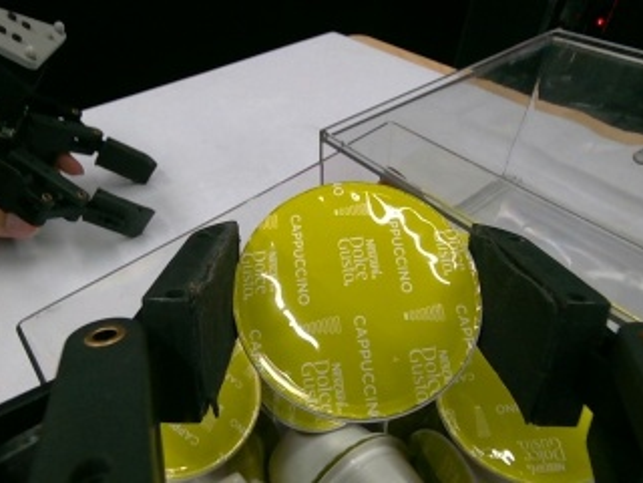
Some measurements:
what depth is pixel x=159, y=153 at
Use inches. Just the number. 14.9
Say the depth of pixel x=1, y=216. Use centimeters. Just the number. 26.0
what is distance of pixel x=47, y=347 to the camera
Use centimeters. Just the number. 13.1
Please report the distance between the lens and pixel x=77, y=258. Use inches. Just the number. 11.4
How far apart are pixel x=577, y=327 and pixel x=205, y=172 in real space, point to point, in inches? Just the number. 12.8
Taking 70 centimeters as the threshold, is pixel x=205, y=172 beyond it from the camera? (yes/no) No.
